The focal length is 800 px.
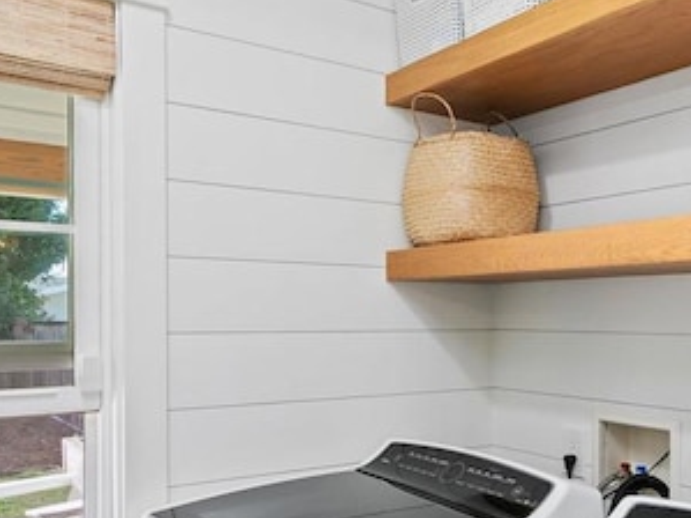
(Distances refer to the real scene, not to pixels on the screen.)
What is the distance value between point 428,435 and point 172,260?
2.73ft

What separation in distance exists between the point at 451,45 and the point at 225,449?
3.68 feet

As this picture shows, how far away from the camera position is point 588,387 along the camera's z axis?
6.40 ft

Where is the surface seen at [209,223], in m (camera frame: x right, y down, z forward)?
(-0.31, -0.08, 1.95)

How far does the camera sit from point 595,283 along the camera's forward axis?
1.96m

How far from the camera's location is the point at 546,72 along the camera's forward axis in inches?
72.6

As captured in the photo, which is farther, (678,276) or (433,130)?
(433,130)

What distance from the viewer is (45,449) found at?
1.85 meters

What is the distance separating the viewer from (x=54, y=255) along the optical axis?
6.16 feet

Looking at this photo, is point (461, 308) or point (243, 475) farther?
point (461, 308)

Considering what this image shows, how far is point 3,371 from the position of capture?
1.80m

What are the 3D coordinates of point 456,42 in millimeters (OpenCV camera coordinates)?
(279, -528, 1987)

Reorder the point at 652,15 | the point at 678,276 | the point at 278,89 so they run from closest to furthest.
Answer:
the point at 652,15
the point at 678,276
the point at 278,89

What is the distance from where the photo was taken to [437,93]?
210 centimetres

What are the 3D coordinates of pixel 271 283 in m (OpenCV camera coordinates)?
(-0.17, 0.06, 2.01)

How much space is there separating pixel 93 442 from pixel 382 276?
81 cm

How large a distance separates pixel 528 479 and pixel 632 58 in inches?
36.9

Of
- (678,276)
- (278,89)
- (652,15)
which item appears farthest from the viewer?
(278,89)

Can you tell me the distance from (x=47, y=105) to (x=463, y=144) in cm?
93

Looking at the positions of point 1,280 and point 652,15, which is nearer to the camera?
point 652,15

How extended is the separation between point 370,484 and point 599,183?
3.06 ft

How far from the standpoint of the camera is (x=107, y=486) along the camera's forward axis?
1849 millimetres

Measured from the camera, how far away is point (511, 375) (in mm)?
2229
